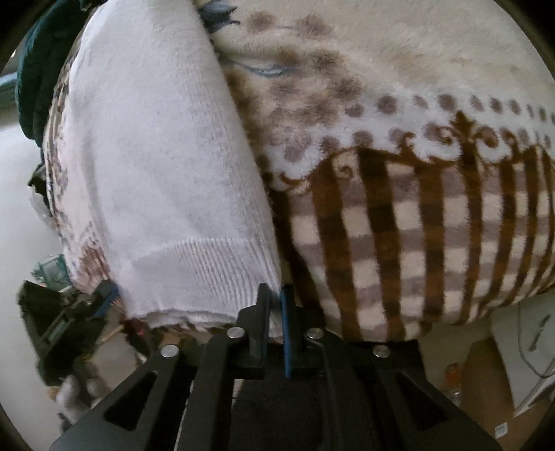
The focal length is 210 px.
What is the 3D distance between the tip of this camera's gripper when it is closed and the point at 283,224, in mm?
48

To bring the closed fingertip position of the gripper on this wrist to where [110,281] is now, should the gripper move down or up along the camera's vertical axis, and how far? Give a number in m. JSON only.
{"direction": "down", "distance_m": 0.034}

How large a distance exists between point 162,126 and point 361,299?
0.679ft

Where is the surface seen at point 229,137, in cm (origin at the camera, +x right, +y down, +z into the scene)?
(-3.2, -6.3, 12.7)

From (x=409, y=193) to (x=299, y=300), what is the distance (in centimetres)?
11.3

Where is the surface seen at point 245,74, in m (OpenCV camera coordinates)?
(-0.024, -0.115, 0.120)

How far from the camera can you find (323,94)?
0.11 metres

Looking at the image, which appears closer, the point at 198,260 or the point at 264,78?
the point at 264,78

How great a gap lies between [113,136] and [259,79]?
186mm

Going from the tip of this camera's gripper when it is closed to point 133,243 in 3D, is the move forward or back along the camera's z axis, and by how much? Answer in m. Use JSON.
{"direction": "forward", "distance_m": 0.080}

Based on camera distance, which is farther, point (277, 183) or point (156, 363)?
point (277, 183)

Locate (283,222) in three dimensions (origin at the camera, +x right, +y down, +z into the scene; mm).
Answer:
(4, -8, 149)

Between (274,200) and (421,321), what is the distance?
149 mm

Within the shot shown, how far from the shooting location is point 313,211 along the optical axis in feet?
0.45

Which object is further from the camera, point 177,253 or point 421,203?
point 177,253

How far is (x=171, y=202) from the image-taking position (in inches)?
6.56

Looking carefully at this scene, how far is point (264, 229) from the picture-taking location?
13.7 cm

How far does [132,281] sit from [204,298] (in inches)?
5.04

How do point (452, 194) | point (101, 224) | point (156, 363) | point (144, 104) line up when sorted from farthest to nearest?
point (101, 224)
point (144, 104)
point (452, 194)
point (156, 363)

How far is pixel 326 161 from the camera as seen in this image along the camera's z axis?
0.12 m

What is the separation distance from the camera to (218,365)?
6.2 centimetres

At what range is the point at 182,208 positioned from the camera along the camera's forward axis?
0.16m

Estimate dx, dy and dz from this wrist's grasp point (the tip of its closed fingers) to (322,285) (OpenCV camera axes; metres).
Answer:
(0.031, 0.000, 0.022)

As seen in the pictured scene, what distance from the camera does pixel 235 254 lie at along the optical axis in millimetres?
154

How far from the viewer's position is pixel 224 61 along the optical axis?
11.9 centimetres

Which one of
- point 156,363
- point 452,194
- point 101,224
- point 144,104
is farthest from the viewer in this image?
point 101,224
